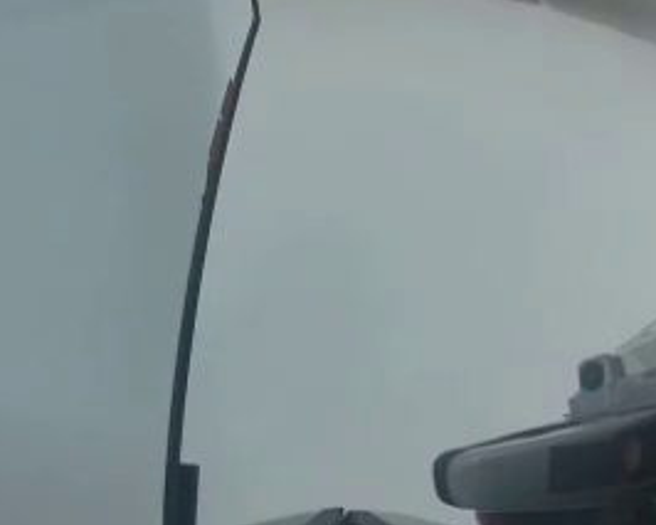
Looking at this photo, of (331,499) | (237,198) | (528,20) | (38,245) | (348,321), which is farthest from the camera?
(528,20)

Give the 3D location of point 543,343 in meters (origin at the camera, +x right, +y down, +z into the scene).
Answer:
(0.422, 0.149, 0.647)

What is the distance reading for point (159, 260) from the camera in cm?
27.3

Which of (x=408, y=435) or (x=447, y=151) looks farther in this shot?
(x=447, y=151)

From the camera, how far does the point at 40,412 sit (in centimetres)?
14.2

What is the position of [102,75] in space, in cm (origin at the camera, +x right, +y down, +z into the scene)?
(-13.0, -11.3, 19.5)

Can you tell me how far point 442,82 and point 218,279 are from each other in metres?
0.780

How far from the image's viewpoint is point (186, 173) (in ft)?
1.048

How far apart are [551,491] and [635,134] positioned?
127.4 centimetres

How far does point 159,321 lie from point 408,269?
530 mm

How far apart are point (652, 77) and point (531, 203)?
1006 mm

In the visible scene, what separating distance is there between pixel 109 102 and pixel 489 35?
1.275 m

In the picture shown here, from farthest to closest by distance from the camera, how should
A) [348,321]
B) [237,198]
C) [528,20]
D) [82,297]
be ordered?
[528,20], [237,198], [348,321], [82,297]

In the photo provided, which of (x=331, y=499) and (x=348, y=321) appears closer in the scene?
(x=331, y=499)

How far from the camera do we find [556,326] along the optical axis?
0.662m

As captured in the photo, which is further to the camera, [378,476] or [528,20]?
[528,20]

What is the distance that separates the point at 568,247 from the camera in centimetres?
74.2

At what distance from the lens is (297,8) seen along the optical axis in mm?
1125

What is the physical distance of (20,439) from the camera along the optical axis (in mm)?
127

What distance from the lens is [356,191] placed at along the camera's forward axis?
79.6 centimetres

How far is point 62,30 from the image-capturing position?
0.156 meters

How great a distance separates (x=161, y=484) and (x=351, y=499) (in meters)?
0.401

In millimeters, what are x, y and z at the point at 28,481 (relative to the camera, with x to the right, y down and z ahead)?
(-139, 93, 125)
